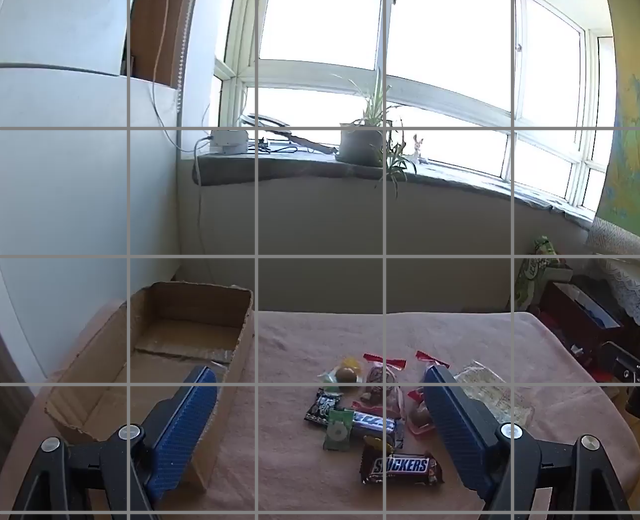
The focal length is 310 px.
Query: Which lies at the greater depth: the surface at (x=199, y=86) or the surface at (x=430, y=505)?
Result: The surface at (x=199, y=86)
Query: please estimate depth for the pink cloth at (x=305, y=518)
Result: About 7.3 in
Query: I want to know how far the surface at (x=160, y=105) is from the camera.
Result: About 22.8 in
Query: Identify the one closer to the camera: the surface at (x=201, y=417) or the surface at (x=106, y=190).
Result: The surface at (x=201, y=417)
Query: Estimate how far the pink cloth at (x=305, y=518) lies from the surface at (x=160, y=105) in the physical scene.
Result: About 31.0 in
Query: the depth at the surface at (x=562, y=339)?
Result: About 29.4 in
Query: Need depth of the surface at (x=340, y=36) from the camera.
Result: About 50.1 in
